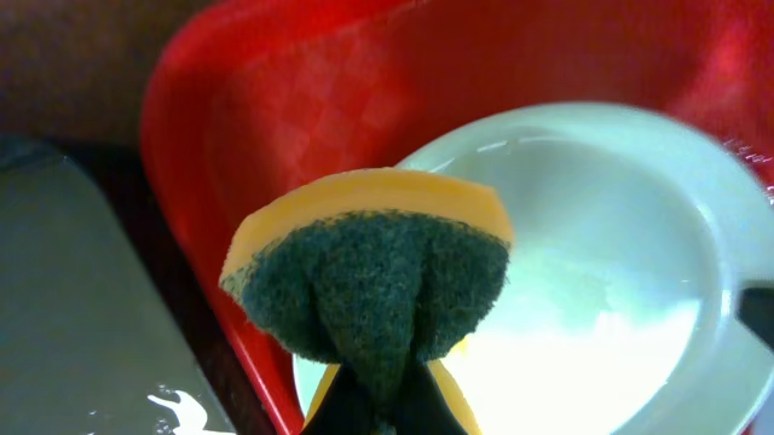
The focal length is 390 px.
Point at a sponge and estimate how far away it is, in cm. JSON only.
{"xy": [364, 273], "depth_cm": 6.6}
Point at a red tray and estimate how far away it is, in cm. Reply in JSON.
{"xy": [305, 88], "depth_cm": 14.0}
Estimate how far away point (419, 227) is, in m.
0.065
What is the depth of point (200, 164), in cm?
14.0
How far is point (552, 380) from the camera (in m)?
0.173
